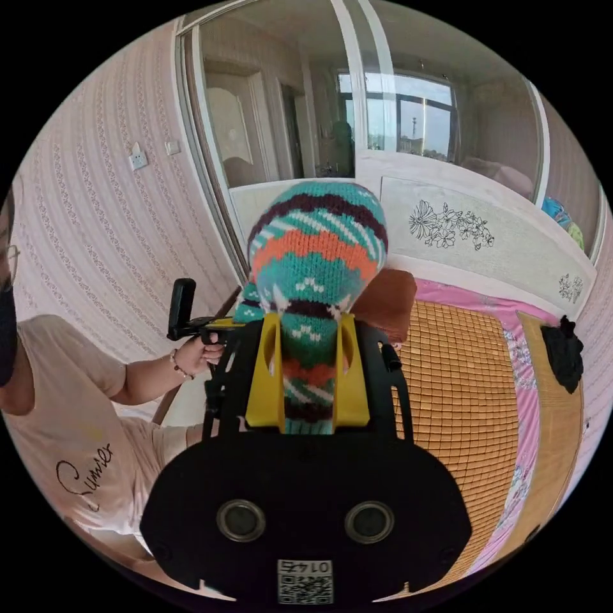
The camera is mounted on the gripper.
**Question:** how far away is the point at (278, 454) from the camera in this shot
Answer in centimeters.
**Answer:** 4.4

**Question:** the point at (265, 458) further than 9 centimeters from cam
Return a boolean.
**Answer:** False

